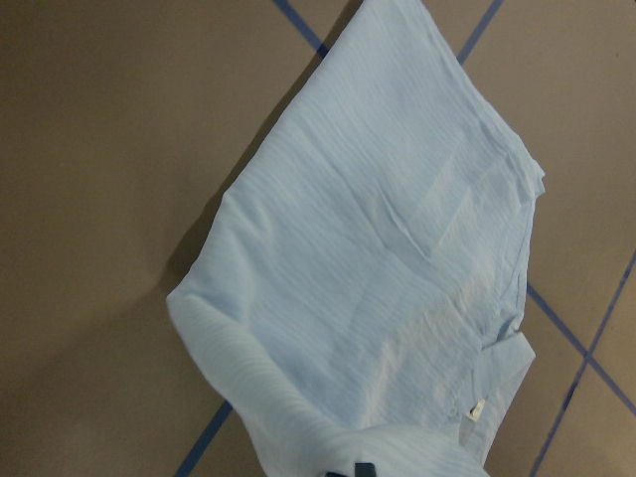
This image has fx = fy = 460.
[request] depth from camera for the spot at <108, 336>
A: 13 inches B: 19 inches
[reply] A: 13 inches
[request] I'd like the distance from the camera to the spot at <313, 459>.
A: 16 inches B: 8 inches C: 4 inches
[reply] B: 8 inches
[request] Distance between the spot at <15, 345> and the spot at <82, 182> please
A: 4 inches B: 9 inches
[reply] A: 4 inches
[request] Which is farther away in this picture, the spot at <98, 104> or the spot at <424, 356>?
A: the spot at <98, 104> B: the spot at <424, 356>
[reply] B: the spot at <424, 356>
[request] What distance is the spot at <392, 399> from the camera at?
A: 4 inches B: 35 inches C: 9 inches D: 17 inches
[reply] D: 17 inches
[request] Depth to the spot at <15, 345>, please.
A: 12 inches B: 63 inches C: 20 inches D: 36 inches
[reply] A: 12 inches
